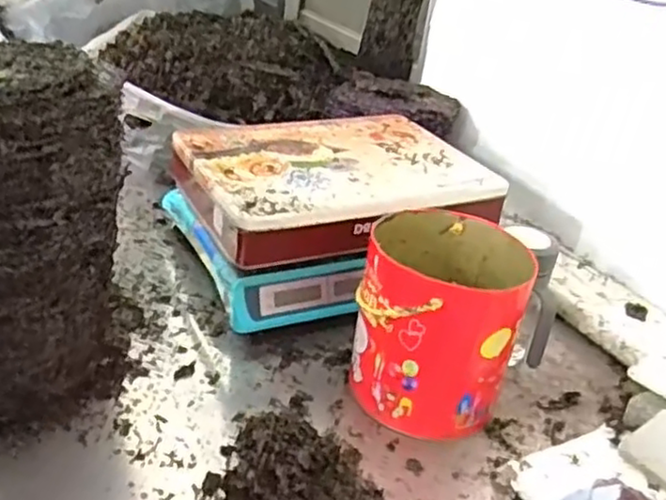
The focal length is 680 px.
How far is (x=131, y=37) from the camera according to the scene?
124.7 centimetres

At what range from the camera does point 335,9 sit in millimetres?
1677

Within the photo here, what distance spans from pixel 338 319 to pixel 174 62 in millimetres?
614

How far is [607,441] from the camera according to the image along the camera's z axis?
0.689 meters

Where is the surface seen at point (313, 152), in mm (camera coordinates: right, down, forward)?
(-26, -129, 905)

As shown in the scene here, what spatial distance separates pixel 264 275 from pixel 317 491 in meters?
0.260

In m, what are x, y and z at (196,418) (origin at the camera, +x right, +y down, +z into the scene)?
(-0.138, 0.171, 0.689)

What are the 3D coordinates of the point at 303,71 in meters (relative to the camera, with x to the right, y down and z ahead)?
(-0.053, -0.324, 1.245)

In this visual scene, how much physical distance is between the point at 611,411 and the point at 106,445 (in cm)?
54.1

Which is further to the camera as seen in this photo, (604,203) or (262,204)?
(604,203)

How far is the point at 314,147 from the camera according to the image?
36.26 inches

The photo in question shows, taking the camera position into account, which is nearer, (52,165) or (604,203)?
(52,165)

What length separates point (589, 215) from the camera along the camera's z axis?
1.001m

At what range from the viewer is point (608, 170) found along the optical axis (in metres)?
0.996

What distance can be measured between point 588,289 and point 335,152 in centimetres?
38.2

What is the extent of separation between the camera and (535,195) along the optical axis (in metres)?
1.063

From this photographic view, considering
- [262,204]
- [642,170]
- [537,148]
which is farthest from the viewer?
[537,148]

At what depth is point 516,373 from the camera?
812 millimetres

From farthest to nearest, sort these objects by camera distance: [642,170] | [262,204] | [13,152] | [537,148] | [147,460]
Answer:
[537,148] > [642,170] > [262,204] > [147,460] > [13,152]

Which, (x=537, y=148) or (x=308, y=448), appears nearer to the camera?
(x=308, y=448)

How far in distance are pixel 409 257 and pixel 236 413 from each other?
261 mm

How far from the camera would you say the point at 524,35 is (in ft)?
3.566

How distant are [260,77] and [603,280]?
2.138 feet
